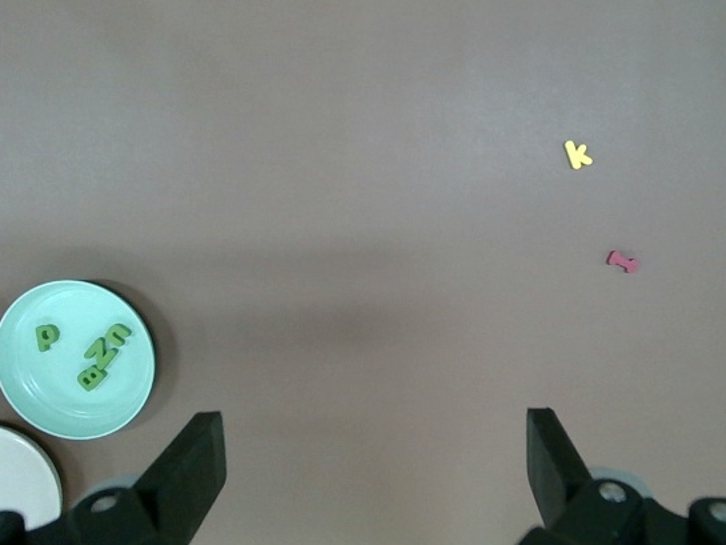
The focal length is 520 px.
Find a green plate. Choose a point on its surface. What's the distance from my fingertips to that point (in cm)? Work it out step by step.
Where the fingertips would meet: at (376, 417), depth ≈ 16.4 cm
Green plate: at (61, 403), depth ≈ 63.6 cm
Forward = object depth − fingertip depth = 63.6 − 16.4 = 47.2 cm
Right of the fingertips ≈ -42.4 cm
Down from the fingertips ≈ 15.6 cm
Straight-line distance = √(forward² + right² + down²) = √(47.2² + (-42.4)² + 15.6²) = 65.3 cm
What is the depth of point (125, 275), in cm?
63.0
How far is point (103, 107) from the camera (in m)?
0.612
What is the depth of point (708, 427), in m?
0.617
